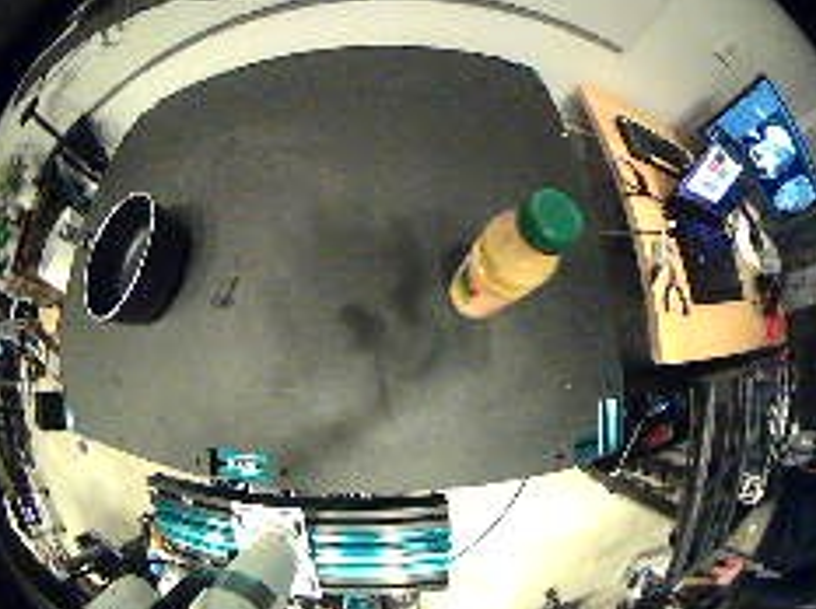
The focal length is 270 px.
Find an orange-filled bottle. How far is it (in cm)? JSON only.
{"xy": [513, 257], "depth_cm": 18.1}
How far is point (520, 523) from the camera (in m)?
1.00
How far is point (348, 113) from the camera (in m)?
0.40
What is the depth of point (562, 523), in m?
1.01
